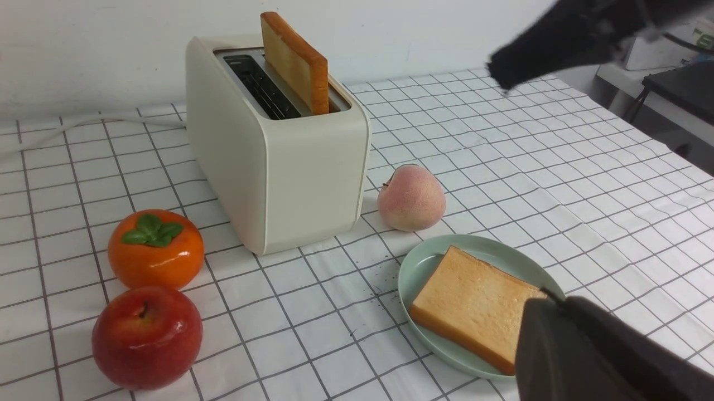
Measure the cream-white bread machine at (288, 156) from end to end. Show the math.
Physical size: about 24.3 cm
Endpoints: (245, 36), (318, 241)
Apparent size = sqrt((318 - 245)^2 + (241 - 36)^2) = 218 px
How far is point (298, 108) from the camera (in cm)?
48.0
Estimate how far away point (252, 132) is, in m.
0.45
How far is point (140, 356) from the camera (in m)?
0.37
